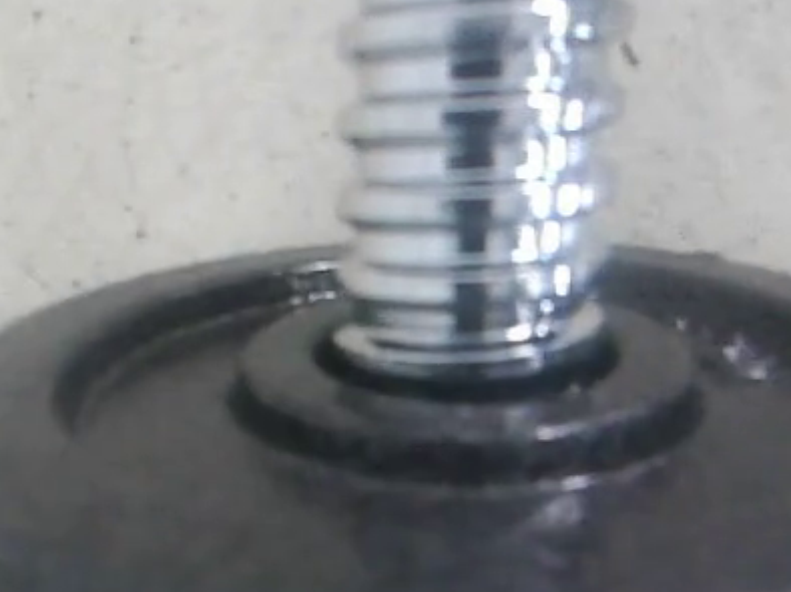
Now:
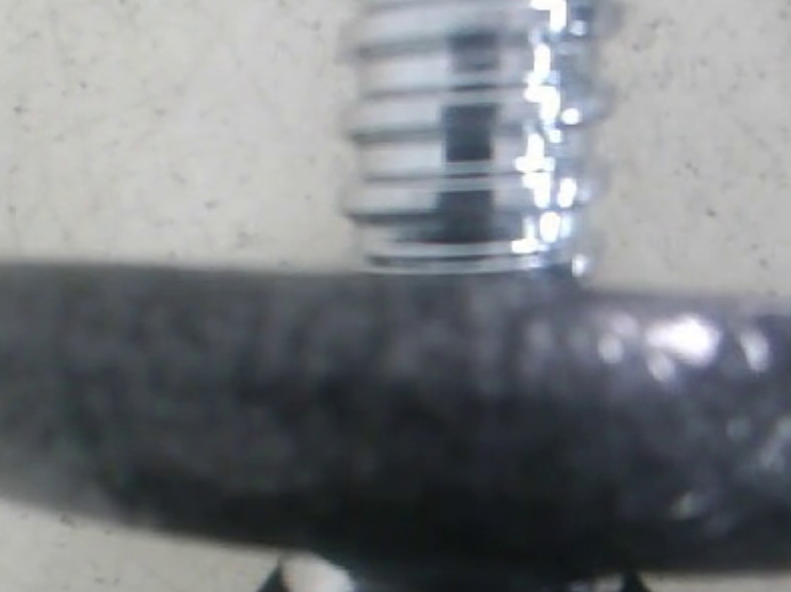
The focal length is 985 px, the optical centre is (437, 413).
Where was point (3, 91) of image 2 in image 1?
[116, 23]
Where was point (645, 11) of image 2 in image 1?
out of view
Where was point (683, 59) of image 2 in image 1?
out of view
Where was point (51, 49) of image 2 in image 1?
out of view
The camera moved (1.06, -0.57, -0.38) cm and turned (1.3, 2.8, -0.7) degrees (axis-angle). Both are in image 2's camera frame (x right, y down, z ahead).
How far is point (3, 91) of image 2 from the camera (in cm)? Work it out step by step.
Match in image 1: (116, 23)
Lens distortion: small
Corrected for the turn = (116, 23) rotated by (-1.3, -2.8, 0.7) degrees = (70, 38)
Shift in x = 70 - 3 = 67 px
Pixels from centre = 70 - 437 = -367 px
Depth = (focal length * move right - pixels from centre * move ahead) / shift = (985 * 1.06 - (-367) * (-0.38)) / 67 = (1044.1 - 139.46) / 67 = 904.64 / 67 = 13.5 cm
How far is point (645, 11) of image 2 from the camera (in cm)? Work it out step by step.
Match in image 1: out of view, so can't triangulate
Depth by eye ~ 12.9 cm
